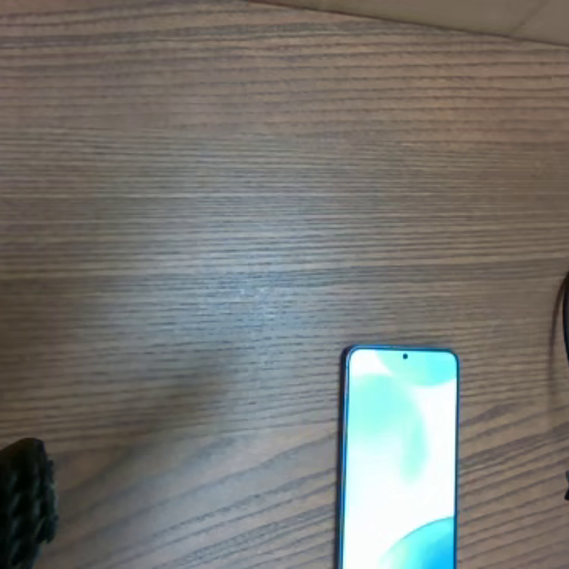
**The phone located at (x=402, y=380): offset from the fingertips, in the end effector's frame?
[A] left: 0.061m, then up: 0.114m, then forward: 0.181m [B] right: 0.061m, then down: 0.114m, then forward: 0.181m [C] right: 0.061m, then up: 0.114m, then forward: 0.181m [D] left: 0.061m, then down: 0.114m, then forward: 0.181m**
B

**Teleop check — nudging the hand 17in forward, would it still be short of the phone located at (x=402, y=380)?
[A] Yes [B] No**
B

